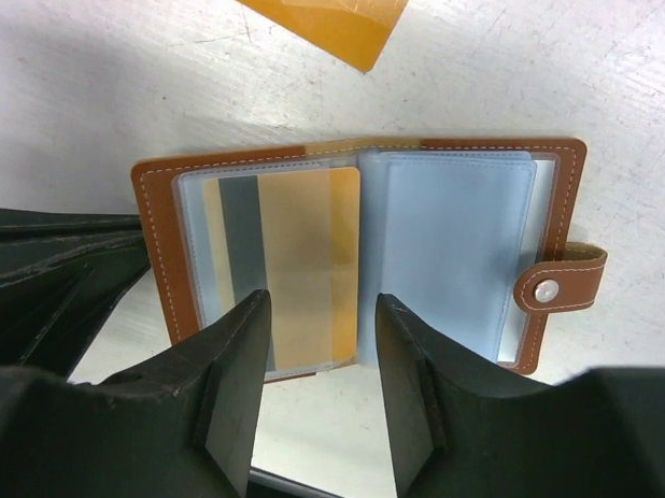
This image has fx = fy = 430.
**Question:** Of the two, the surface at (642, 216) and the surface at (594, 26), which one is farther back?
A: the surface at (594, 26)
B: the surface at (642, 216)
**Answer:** B: the surface at (642, 216)

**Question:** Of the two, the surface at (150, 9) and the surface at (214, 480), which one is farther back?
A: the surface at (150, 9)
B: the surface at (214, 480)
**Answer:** A: the surface at (150, 9)

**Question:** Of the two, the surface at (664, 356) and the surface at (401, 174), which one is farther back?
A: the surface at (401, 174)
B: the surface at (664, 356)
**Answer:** B: the surface at (664, 356)

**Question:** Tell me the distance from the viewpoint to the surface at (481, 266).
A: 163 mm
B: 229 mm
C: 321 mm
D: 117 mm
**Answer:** A: 163 mm

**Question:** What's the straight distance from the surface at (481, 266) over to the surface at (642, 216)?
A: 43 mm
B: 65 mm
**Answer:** B: 65 mm

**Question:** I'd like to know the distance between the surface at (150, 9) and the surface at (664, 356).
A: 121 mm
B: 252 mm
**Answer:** B: 252 mm

